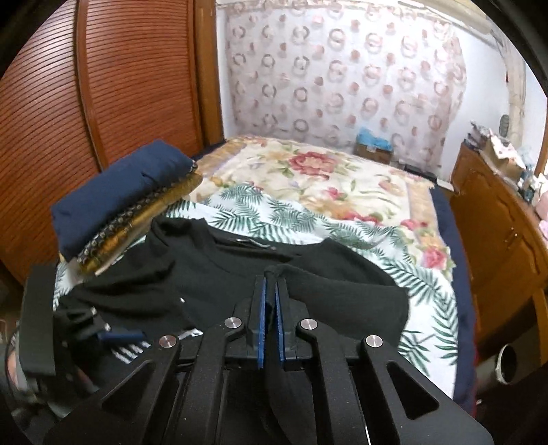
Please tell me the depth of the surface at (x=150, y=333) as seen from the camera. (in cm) Around 20.1 centimeters.
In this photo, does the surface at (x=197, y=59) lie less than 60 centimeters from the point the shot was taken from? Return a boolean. False
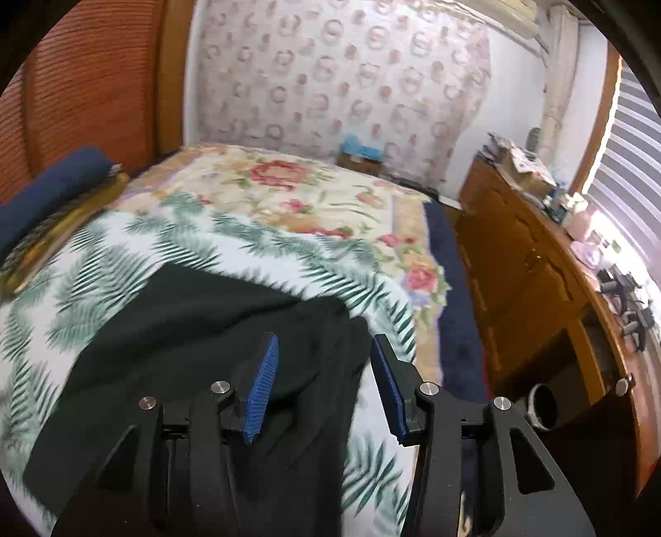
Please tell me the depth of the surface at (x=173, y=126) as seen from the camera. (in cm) Around 160.0 centimeters.
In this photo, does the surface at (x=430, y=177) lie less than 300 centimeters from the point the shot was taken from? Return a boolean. True
